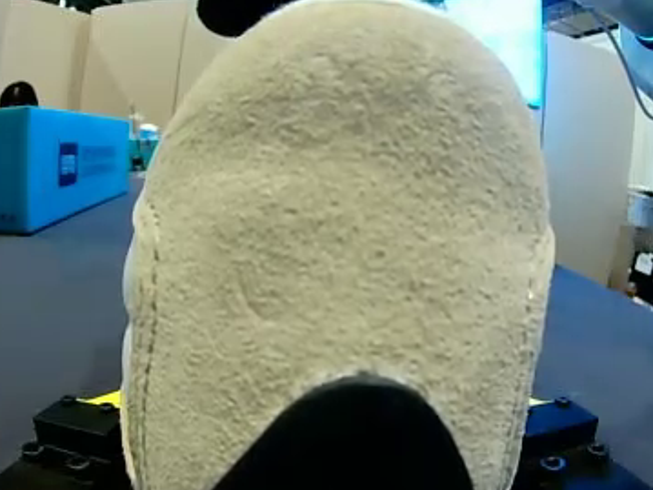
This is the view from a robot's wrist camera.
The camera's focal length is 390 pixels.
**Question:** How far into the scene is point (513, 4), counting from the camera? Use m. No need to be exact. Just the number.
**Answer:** 1.36

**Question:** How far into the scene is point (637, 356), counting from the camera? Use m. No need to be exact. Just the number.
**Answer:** 0.20

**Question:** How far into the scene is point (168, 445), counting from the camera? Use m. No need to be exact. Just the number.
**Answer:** 0.05

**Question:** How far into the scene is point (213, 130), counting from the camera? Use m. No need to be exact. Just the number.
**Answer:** 0.05

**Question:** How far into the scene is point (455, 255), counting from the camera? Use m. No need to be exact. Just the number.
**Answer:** 0.05

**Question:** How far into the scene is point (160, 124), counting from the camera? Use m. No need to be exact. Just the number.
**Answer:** 2.27

